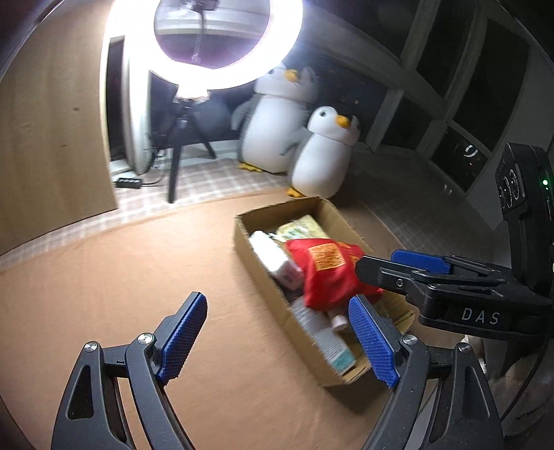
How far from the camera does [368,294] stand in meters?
0.235

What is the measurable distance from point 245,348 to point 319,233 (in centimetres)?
20.7

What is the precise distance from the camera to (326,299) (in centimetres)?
23.0

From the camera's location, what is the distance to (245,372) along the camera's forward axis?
217mm

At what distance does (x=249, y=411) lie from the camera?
0.603ft

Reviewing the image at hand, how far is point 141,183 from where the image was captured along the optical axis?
37.2 centimetres

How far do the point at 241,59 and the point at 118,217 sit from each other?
34.3cm

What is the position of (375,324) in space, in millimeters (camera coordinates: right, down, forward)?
(45, 40, 84)

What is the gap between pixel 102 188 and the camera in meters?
0.284

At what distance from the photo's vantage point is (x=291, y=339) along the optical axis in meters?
0.253

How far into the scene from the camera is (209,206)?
1.257 ft

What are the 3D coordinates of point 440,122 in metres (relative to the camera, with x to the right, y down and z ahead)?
(1.076, -0.751, 0.944)

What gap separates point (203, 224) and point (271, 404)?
29.5cm

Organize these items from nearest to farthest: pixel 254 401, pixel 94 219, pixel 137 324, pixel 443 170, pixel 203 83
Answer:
1. pixel 254 401
2. pixel 137 324
3. pixel 203 83
4. pixel 94 219
5. pixel 443 170

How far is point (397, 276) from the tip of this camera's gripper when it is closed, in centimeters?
7.6

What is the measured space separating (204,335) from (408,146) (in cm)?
141.9

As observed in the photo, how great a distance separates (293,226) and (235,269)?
11.3cm

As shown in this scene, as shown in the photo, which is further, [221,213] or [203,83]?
[221,213]

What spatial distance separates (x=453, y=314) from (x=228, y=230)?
1.099 ft

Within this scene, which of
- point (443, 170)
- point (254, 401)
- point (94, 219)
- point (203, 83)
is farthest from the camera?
point (443, 170)

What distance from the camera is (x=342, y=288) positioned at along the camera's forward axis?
0.766ft

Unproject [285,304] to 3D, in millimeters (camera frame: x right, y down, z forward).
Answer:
(9, 75, 224)

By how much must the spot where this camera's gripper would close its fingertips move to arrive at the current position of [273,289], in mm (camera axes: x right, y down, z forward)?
(-4, 27, 111)

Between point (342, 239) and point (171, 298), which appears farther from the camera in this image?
point (342, 239)

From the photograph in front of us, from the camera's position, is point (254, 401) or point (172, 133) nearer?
point (254, 401)

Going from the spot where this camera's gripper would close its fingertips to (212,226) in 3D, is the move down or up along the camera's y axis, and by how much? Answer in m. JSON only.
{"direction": "up", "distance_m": 0.050}

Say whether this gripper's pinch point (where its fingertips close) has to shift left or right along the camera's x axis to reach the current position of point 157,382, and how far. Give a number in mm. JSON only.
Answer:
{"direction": "left", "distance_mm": 40}
